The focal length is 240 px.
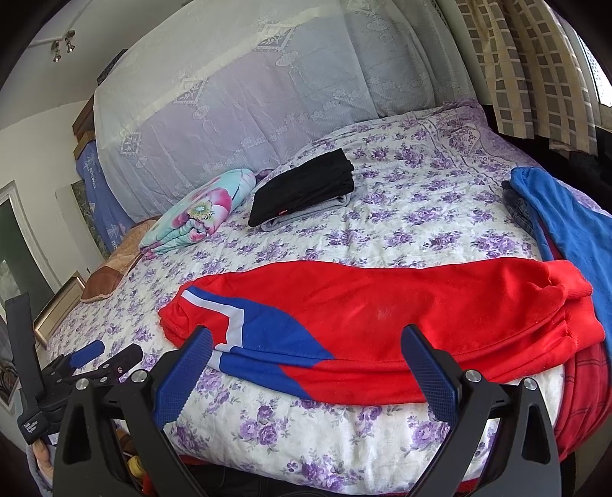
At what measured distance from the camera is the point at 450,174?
510 millimetres

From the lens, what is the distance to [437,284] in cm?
24.4

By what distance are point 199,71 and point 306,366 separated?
46.41 inches

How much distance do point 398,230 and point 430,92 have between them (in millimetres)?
712

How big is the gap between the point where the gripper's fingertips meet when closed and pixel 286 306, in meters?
0.187

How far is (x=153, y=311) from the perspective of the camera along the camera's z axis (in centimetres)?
42.4

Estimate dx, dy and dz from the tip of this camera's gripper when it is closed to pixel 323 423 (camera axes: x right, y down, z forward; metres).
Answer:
(0.012, 0.108, 0.044)

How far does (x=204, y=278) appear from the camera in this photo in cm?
43.6

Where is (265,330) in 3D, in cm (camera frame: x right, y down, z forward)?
(-5.3, 8.8, 28.6)

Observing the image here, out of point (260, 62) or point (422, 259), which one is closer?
point (422, 259)

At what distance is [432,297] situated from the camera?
0.231 metres

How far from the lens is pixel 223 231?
0.705 meters

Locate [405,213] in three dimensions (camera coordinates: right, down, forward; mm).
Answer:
(190, -91, 428)

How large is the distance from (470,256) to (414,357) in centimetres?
24.4

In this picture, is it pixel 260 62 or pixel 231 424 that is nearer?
pixel 231 424

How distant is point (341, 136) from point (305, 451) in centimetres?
88.9

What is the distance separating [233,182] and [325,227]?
1.825 feet

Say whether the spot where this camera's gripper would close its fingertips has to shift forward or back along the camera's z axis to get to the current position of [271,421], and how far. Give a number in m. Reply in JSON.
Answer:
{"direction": "forward", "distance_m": 0.057}

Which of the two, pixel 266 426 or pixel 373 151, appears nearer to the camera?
pixel 266 426

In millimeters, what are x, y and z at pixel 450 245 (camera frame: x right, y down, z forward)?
(207, -22, 299)

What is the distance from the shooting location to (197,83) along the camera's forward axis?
74.7cm

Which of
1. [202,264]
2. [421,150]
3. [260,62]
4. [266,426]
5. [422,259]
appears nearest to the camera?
[266,426]

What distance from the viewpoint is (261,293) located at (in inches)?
14.24

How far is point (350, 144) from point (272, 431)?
2.698ft

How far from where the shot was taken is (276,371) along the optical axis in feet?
0.762

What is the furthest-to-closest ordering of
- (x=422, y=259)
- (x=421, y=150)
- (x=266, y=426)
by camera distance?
(x=421, y=150) > (x=422, y=259) > (x=266, y=426)

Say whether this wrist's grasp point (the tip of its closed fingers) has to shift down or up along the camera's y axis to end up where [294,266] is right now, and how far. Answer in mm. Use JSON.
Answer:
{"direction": "up", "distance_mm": 27}
